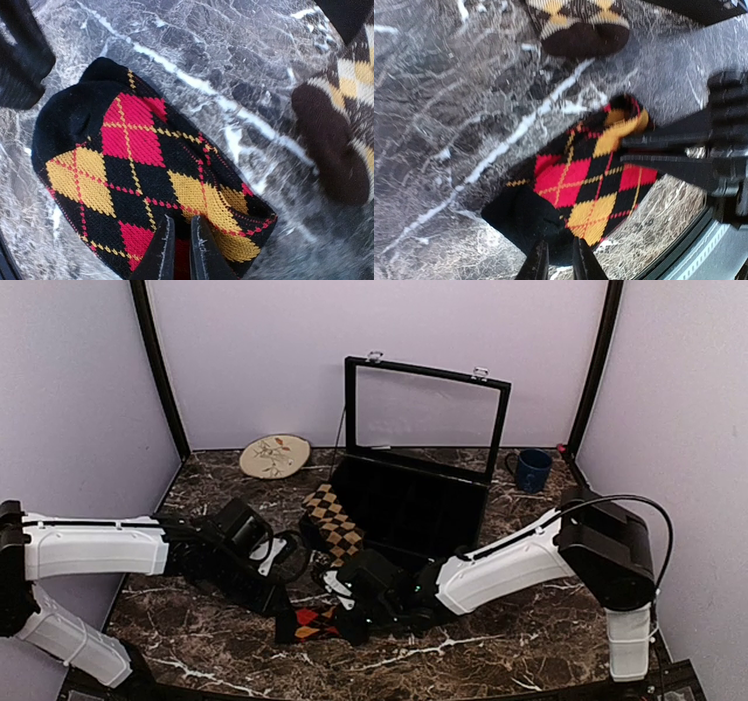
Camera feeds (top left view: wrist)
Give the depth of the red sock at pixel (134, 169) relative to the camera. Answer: 9.8 cm
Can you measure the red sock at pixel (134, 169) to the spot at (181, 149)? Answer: 2.5 cm
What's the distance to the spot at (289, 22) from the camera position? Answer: 11.1 cm
